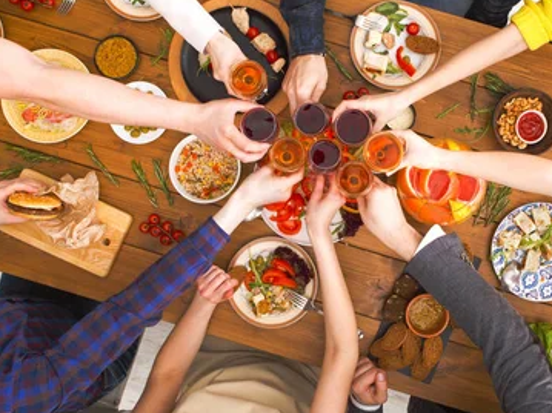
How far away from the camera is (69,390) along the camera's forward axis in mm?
1597

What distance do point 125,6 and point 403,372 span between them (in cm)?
134

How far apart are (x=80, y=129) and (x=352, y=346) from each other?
997 mm

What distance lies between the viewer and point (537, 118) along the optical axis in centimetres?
150

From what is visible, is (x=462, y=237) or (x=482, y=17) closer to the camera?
(x=462, y=237)

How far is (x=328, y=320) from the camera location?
59.6 inches

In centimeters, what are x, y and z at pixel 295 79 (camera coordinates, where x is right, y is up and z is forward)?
(6, 35, 152)

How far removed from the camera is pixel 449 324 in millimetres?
1538

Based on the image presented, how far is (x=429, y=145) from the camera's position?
57.3 inches

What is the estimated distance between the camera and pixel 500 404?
1464 mm

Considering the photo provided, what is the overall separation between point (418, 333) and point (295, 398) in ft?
1.59

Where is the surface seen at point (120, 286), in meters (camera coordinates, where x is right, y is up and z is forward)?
(-0.44, -0.23, 1.68)

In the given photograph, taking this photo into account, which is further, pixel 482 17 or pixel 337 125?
pixel 482 17

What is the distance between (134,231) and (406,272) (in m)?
0.80

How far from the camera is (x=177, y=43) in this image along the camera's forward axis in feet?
5.36

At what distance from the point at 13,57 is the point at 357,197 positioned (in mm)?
902

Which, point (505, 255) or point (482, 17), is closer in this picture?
point (505, 255)

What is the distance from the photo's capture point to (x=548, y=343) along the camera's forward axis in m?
1.45

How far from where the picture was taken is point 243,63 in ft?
4.96

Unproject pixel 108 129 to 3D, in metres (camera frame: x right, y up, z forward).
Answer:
(-0.48, 0.23, 1.67)

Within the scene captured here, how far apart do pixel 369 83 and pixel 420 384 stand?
887 millimetres
